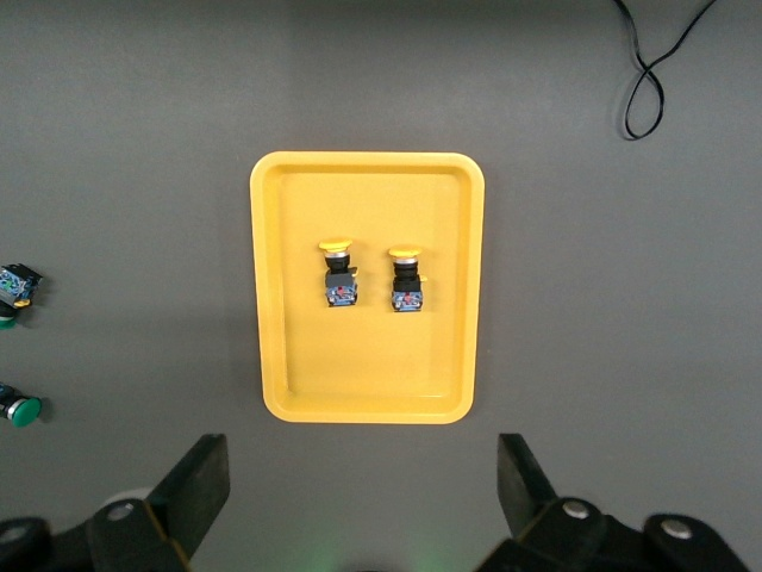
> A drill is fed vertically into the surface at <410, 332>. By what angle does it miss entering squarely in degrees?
~0°
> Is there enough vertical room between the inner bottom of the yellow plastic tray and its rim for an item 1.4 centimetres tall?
yes
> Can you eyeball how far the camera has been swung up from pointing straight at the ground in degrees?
~13°
